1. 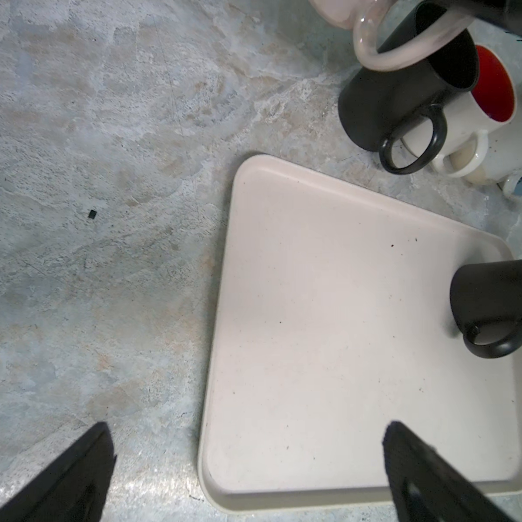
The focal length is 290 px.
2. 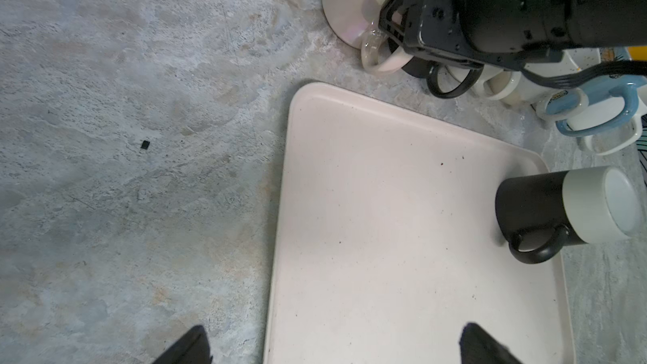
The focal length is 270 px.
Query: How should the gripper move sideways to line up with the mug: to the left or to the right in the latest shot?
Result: right
